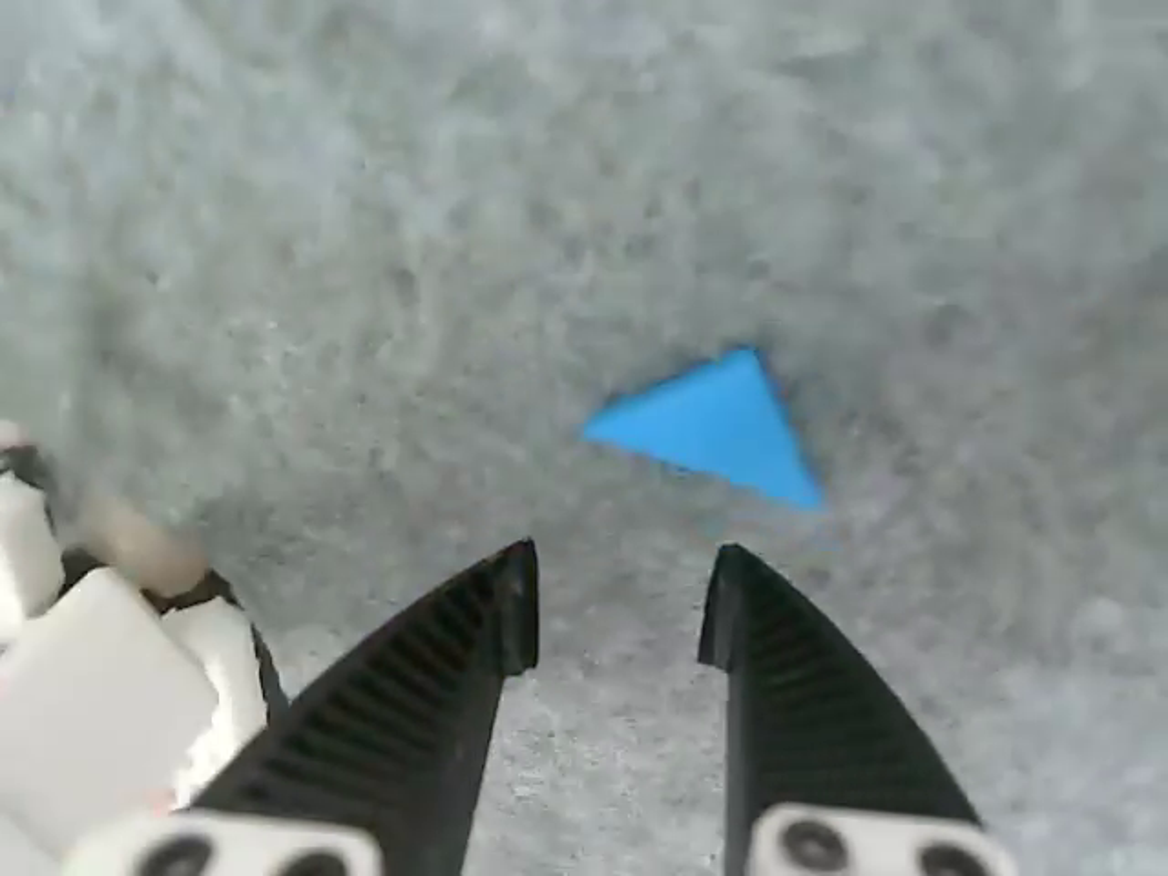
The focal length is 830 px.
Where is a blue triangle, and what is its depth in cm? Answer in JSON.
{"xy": [716, 420], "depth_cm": 15.0}
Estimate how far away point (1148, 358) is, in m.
0.141
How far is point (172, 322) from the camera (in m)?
0.163
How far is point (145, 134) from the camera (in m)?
0.146
